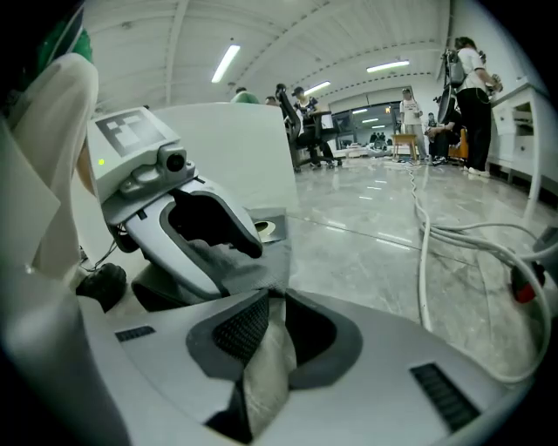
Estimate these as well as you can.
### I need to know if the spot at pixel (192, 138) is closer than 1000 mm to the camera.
Yep.

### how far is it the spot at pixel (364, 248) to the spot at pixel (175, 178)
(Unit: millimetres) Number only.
241

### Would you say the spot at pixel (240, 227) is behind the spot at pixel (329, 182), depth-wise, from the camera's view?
Nope.

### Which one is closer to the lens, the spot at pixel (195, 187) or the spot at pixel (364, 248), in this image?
spot at pixel (195, 187)

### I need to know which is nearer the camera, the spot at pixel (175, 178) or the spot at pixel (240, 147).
spot at pixel (175, 178)

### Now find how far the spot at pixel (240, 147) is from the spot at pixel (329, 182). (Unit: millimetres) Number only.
532

